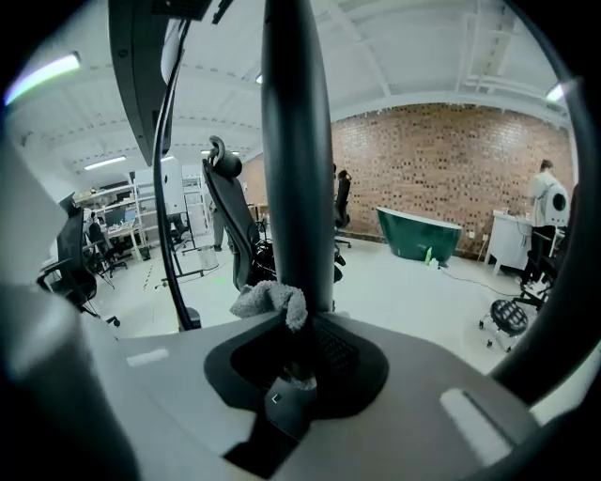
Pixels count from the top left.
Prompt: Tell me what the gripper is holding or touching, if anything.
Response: No gripper fingers can be clearly made out, so I can't see it holding anything.

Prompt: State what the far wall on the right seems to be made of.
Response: It seems to be made of brick.

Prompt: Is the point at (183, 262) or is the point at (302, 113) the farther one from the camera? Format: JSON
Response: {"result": "point at (183, 262)"}

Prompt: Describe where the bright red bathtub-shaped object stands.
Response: It's green, not red; by the brick wall.

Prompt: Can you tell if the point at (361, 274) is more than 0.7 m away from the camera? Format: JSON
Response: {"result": true}

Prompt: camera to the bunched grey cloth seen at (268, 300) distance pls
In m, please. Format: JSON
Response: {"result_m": 0.11}

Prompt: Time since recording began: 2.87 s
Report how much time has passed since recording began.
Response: 2.87 s have passed since recording began.

